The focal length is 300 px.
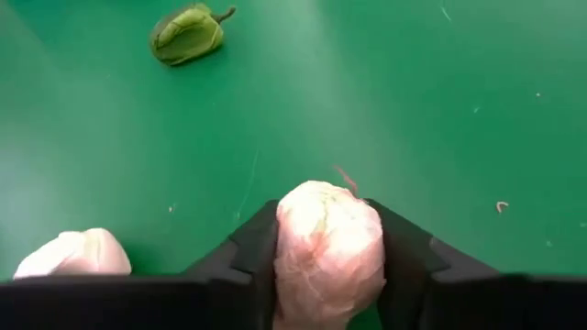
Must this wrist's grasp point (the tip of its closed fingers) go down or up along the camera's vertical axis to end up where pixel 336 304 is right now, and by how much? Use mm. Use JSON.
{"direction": "down", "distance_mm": 20}

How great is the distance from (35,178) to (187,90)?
0.094 m

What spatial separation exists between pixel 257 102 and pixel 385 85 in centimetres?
6.7

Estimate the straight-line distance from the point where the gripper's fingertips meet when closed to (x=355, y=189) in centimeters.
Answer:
2.7

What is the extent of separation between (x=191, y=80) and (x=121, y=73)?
0.052 metres

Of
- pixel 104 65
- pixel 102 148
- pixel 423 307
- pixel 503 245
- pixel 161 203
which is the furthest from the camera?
pixel 104 65

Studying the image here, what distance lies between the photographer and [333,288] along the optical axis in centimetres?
8.0

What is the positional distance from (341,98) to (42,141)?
172mm

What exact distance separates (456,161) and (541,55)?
76 mm

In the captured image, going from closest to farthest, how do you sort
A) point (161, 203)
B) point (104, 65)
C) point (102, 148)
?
point (161, 203)
point (102, 148)
point (104, 65)

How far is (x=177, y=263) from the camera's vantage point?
12.6cm

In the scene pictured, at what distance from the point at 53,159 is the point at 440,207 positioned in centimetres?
19.8

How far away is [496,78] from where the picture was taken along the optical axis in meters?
0.144

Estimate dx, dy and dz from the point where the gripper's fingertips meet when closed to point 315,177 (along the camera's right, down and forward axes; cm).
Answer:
(0.0, -1.3, 2.5)

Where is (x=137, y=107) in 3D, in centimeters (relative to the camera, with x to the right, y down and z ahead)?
(-9.0, -3.3, 17.2)

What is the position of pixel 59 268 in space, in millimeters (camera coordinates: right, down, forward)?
(-80, 35, 101)

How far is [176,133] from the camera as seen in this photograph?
15.8 centimetres

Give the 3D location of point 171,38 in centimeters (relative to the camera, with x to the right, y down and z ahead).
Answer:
(-6.5, -6.8, 15.9)

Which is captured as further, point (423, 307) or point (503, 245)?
point (503, 245)

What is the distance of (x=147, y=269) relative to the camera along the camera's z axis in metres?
0.127

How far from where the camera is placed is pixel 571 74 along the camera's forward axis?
13.8 centimetres

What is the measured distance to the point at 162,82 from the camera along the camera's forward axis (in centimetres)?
17.8

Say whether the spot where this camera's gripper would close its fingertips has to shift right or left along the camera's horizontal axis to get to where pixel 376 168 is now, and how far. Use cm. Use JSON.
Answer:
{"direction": "right", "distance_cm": 2.7}

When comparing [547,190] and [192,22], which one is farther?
[192,22]

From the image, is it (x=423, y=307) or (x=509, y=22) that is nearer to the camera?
(x=423, y=307)

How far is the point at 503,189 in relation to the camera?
0.120 meters

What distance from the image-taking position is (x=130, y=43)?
20.0 cm
